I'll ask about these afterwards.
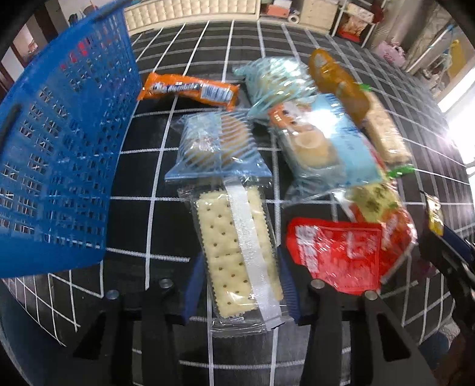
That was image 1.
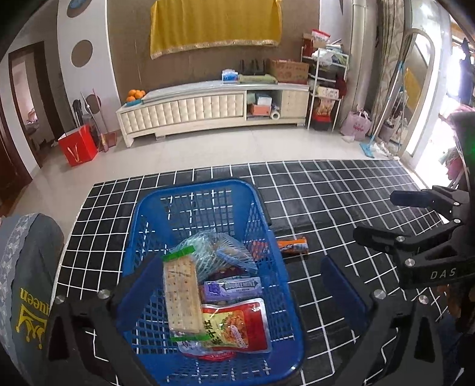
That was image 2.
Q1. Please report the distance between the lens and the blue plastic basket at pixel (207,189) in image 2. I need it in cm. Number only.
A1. 27.0

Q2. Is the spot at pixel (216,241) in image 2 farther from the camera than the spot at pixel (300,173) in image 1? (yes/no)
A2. yes

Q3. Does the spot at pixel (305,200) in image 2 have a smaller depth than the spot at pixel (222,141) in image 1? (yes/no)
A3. no

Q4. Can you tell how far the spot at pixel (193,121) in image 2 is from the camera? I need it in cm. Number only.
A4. 148.7

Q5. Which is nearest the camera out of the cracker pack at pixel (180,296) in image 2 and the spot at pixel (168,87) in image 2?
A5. cracker pack at pixel (180,296) in image 2

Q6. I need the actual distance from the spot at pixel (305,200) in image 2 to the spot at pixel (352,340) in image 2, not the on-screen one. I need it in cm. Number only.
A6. 32.0

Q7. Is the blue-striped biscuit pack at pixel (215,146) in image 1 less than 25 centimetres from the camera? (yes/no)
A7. yes

